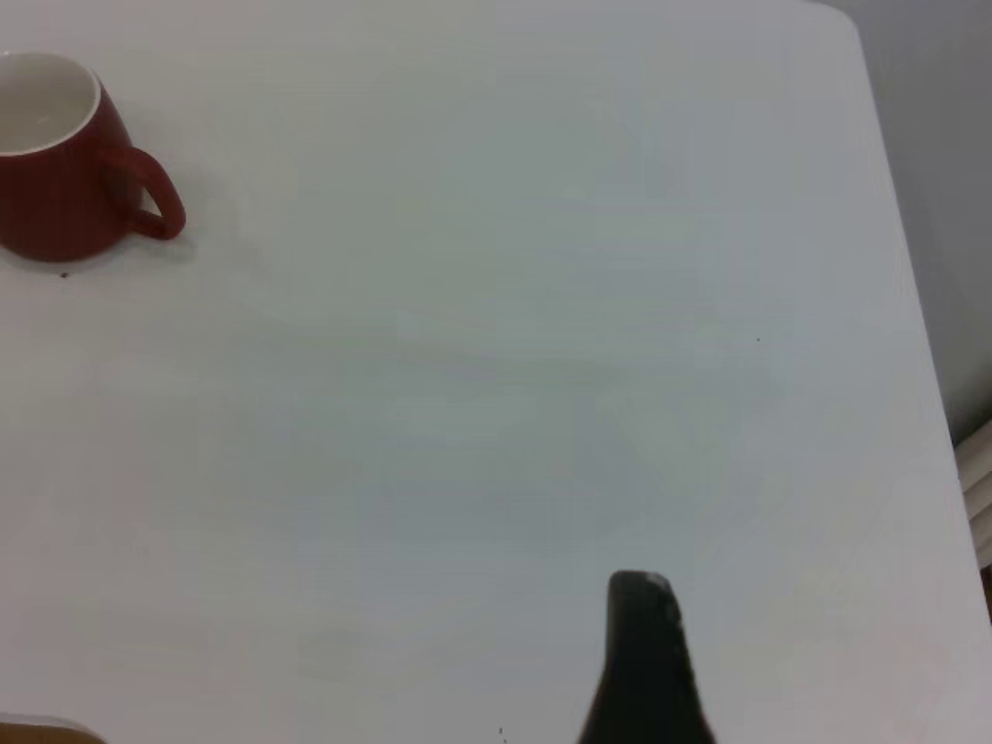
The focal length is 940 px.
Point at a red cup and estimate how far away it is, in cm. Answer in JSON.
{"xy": [73, 177], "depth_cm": 49.3}
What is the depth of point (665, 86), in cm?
66.8
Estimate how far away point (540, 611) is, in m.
0.477
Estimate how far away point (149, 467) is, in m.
0.496
